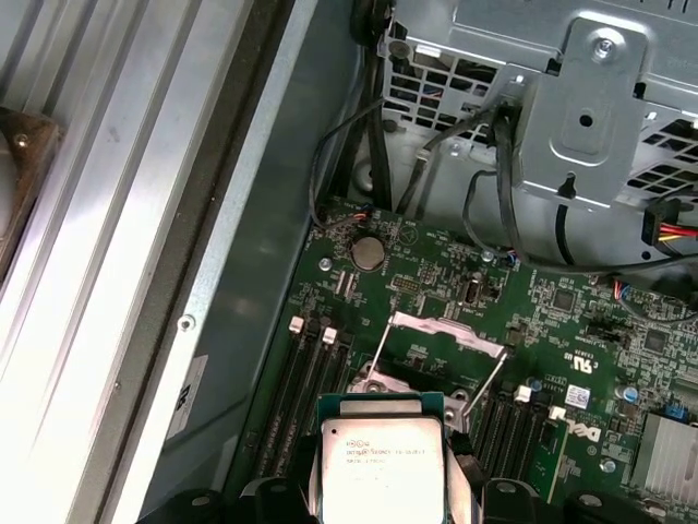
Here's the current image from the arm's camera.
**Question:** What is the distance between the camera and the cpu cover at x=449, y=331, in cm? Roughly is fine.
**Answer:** It's 21 cm away.

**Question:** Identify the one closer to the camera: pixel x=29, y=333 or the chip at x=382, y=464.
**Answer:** It looks like the chip at x=382, y=464 is nearer.

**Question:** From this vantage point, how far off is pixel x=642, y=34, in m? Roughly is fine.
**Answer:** It's roughly 0.19 m from the lens.

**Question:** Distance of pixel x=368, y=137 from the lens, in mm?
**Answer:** Approximately 288 mm.

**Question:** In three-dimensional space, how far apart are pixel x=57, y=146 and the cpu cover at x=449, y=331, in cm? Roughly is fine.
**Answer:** 30 cm

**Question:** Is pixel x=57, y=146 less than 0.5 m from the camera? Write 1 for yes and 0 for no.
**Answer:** 1

